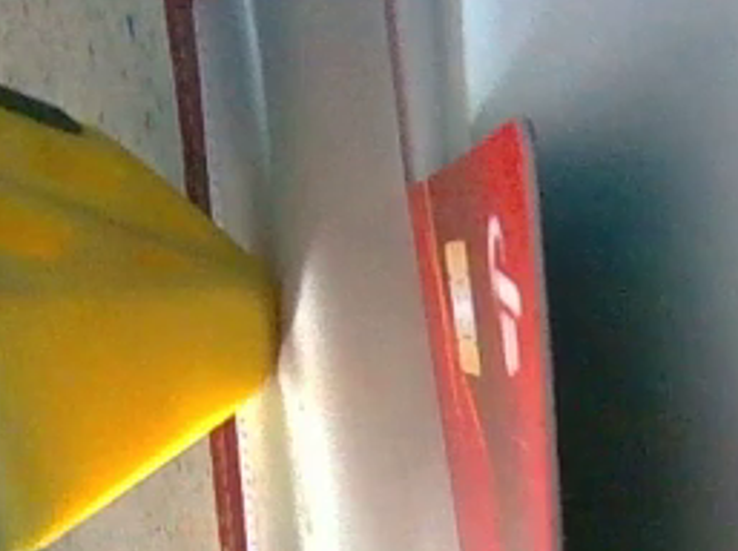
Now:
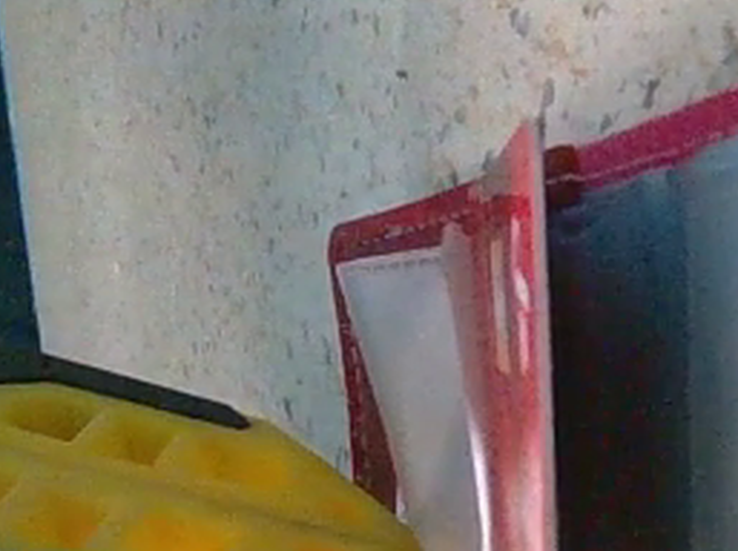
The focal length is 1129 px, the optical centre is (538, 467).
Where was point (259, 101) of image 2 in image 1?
out of view
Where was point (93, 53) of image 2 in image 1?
out of view
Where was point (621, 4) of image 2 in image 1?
out of view
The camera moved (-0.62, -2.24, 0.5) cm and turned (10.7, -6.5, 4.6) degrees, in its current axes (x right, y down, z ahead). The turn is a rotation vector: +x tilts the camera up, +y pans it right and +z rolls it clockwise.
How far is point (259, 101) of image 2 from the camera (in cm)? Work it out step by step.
In image 1: out of view, so can't triangulate
Depth by eye ~ 18.5 cm
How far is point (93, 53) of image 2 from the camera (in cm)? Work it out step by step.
In image 1: out of view, so can't triangulate
Depth by eye ~ 30.8 cm
